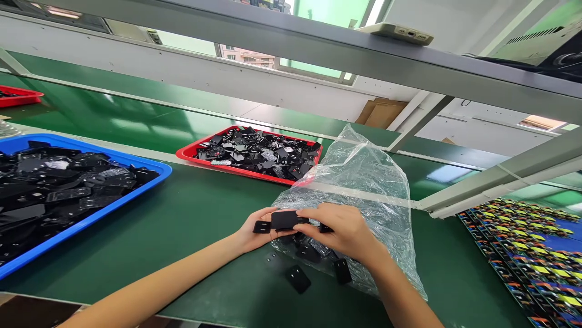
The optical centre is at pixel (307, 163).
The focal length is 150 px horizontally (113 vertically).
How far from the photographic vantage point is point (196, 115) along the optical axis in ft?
8.37

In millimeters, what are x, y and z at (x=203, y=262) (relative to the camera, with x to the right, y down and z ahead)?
(-181, 229, 257)

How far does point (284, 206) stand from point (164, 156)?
430 mm

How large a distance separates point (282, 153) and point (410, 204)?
50.0 centimetres

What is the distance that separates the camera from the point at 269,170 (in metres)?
0.45

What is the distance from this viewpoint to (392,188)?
566mm

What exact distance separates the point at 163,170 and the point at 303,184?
15.11 inches

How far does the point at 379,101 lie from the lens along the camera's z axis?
196.5cm

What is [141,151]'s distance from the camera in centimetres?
47.7

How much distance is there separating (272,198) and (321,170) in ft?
0.64

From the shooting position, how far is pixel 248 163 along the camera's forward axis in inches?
18.42

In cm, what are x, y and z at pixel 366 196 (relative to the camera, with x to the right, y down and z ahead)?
(19.6, 14.6, 49.5)

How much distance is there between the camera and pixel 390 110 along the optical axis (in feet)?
5.93

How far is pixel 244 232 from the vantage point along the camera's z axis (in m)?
0.28

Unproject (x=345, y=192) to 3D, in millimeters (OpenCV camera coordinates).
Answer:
(123, 128, 484)

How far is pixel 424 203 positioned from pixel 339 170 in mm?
353

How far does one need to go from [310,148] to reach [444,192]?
19.90 inches

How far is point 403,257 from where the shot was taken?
31.5 cm
